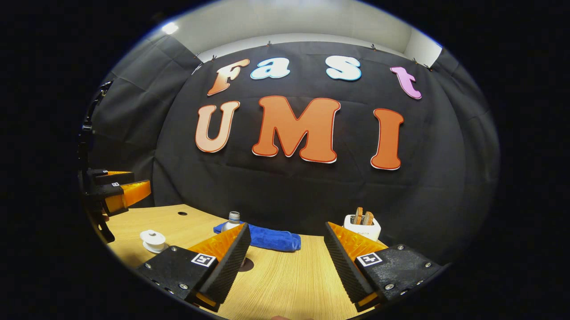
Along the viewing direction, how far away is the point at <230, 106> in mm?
653
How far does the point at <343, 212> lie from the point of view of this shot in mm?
548
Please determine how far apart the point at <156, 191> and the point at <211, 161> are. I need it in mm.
462
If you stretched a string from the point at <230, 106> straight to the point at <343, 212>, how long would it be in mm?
786
